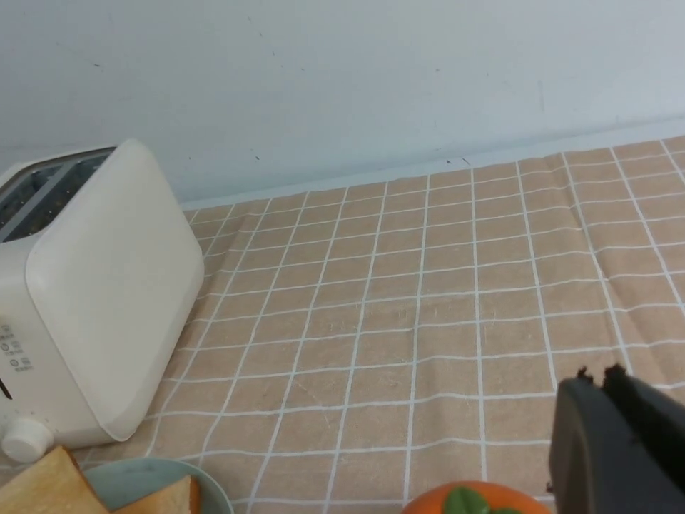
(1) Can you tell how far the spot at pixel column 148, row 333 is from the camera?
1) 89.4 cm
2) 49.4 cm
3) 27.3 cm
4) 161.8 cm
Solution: 2
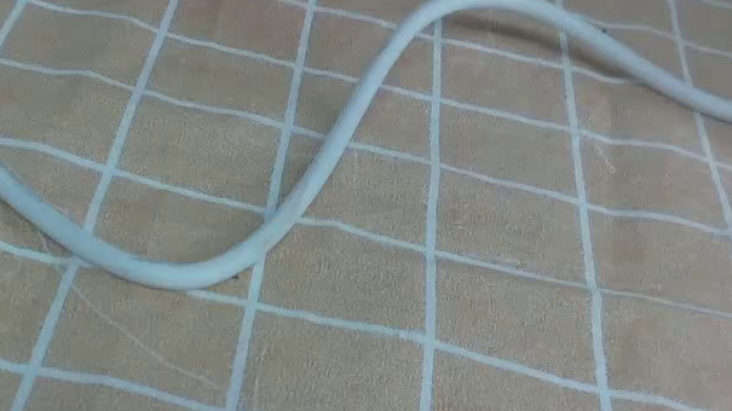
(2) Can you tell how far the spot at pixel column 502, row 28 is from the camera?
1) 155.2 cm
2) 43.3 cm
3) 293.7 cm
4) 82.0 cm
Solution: 2
